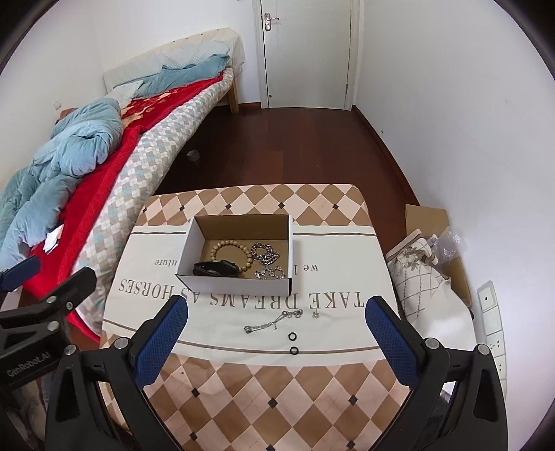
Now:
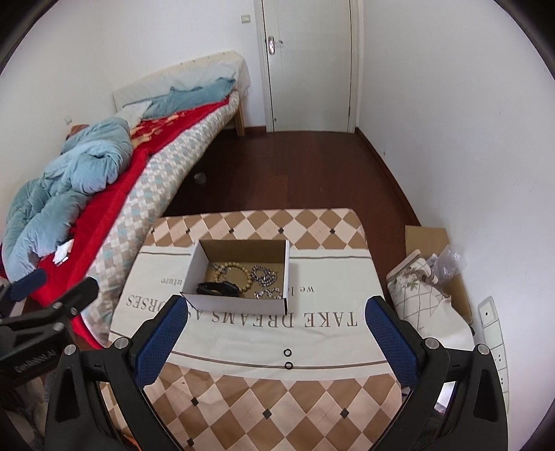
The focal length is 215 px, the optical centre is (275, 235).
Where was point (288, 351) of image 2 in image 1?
[293, 335]
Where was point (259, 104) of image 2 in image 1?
[254, 80]
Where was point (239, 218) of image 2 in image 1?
[236, 193]
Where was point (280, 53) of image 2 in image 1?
[276, 29]
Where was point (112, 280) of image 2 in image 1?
[104, 265]
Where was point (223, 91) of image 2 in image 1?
[216, 67]
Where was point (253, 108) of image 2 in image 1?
[247, 84]
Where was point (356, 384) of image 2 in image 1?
[364, 369]
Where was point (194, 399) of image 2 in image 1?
[195, 390]
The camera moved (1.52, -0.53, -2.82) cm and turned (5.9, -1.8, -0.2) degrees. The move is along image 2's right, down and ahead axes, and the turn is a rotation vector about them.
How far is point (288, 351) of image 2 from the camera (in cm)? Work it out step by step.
In image 1: (293, 335)
Lens distortion: too large to triangulate
Estimated depth: about 31.9 cm
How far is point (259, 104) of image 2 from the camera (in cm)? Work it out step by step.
In image 1: (254, 80)
Lens distortion: too large to triangulate
Estimated depth: about 186.5 cm
